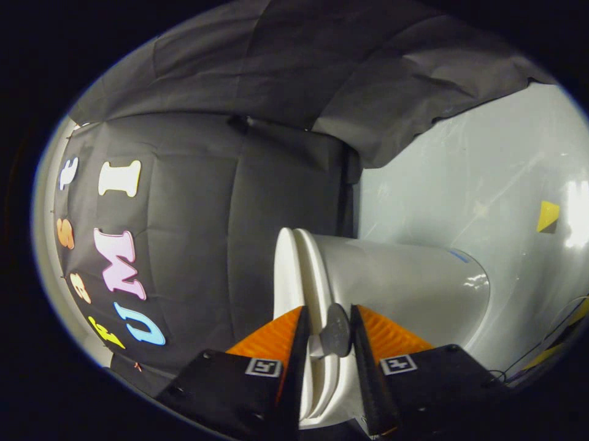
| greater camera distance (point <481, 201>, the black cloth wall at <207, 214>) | The black cloth wall at <207, 214>. |
